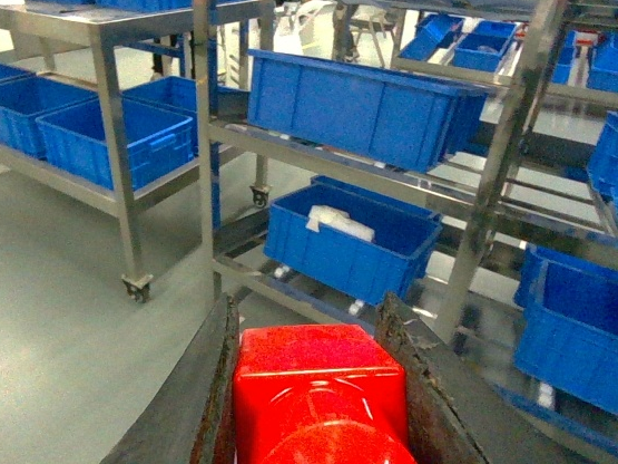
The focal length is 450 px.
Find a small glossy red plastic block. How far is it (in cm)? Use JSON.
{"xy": [319, 392], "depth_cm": 8.0}
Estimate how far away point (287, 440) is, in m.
0.06
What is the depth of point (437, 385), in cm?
7.3
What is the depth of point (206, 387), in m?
0.07
